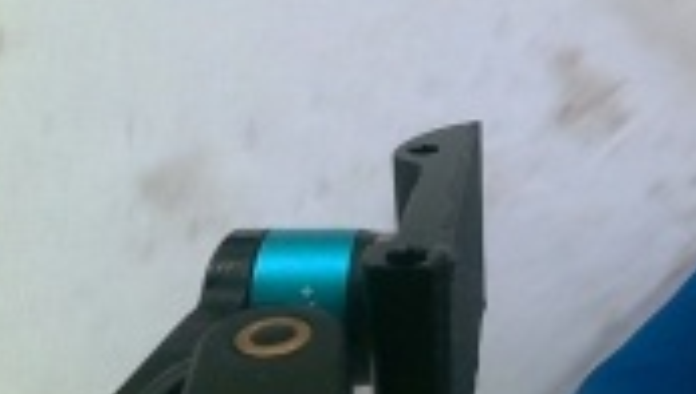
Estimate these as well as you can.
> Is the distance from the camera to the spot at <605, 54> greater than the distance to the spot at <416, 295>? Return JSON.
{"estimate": true}
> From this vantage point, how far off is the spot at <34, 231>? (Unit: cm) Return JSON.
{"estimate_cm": 15.3}
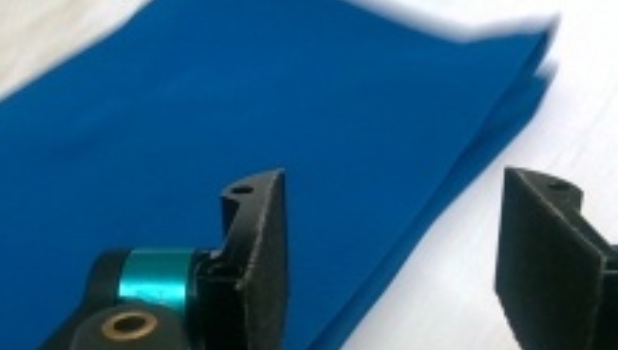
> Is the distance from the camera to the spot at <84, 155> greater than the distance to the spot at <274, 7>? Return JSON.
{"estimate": false}
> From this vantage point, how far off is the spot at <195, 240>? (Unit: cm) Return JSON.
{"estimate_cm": 19.8}
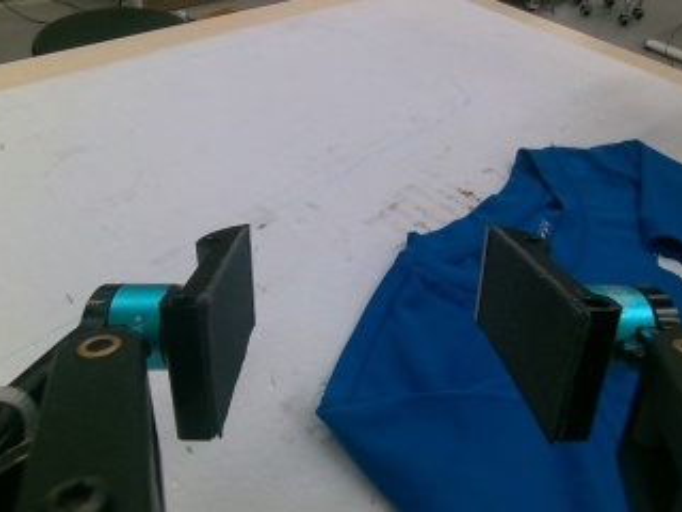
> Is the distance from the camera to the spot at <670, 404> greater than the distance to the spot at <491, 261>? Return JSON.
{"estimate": false}
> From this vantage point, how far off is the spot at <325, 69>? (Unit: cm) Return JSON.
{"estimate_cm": 39.3}
